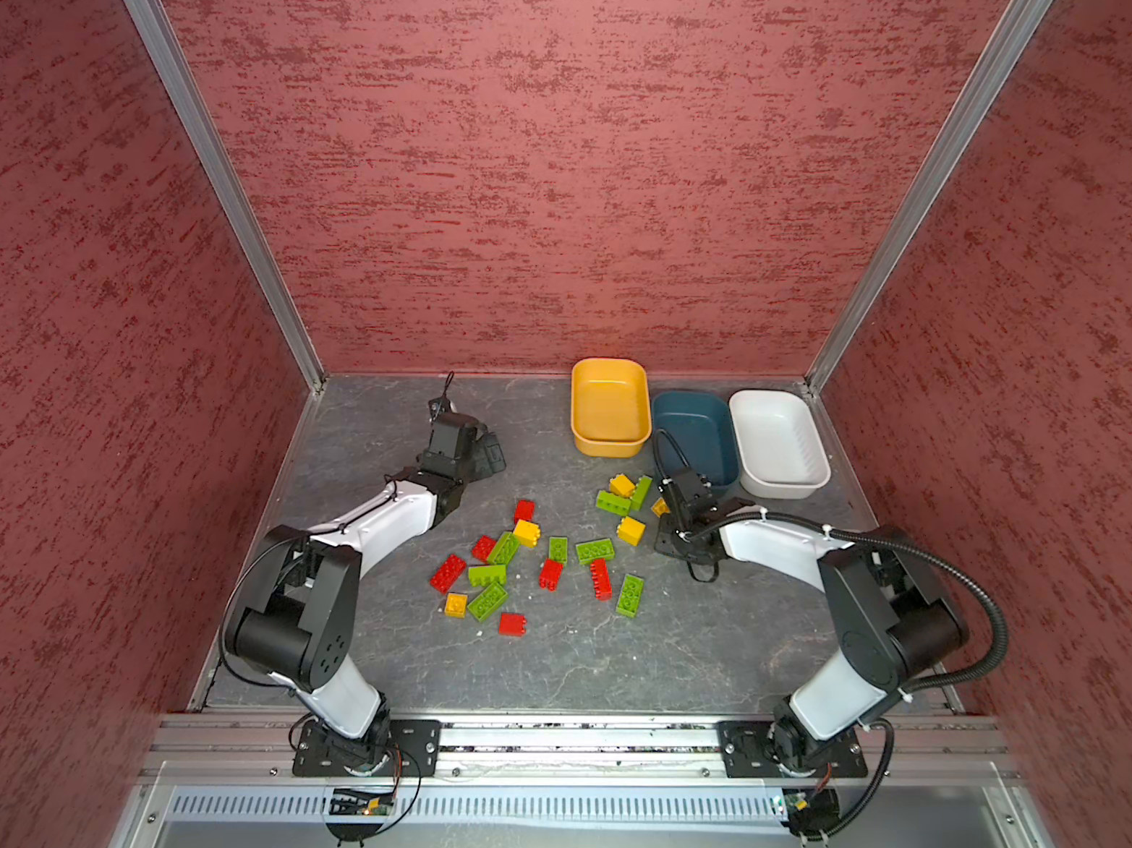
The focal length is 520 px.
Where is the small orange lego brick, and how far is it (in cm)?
(456, 606), 88.4 cm
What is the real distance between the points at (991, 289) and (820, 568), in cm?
61.2
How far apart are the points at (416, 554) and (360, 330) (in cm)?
53.3
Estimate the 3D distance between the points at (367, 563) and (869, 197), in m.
1.03
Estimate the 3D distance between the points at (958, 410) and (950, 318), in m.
0.16
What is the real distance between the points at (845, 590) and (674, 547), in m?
0.39
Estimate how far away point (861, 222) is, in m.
0.98
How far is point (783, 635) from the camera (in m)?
0.87
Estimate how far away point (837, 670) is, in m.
0.56
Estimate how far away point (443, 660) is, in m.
0.83
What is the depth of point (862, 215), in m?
0.97
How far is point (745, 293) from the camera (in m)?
1.09
